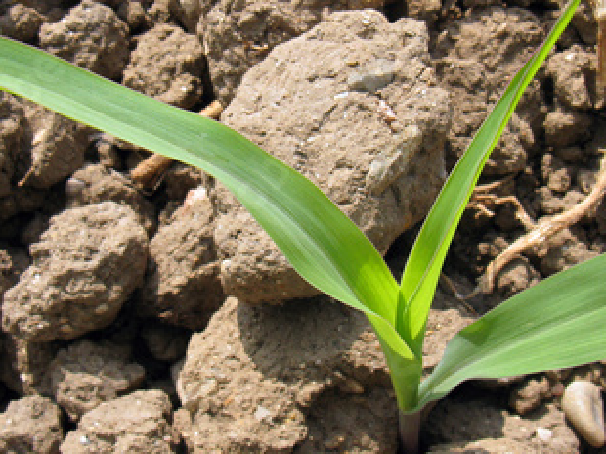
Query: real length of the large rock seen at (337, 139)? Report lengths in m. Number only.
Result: 0.049
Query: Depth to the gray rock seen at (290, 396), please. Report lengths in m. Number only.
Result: 0.131
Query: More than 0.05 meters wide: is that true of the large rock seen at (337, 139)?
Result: Nope
